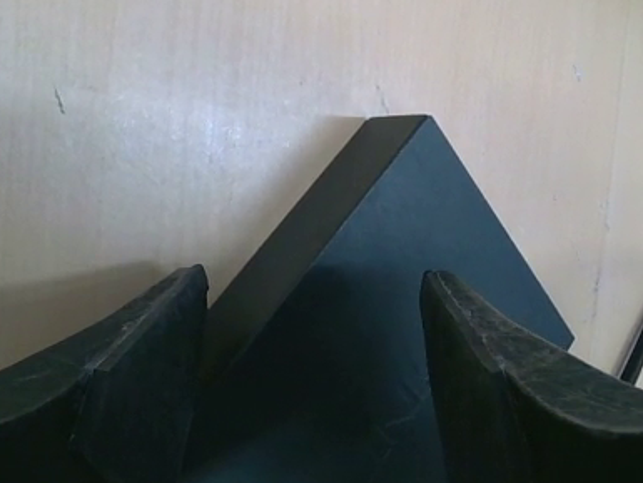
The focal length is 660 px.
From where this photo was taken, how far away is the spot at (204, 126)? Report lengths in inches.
6.2 inches
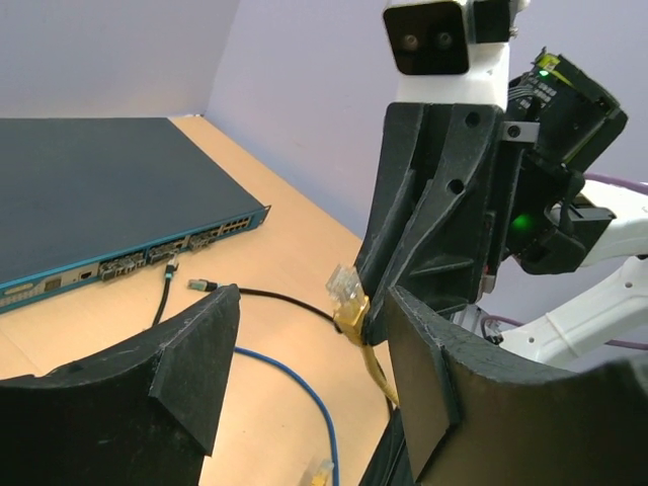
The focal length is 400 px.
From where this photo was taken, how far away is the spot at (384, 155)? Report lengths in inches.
7.9 inches
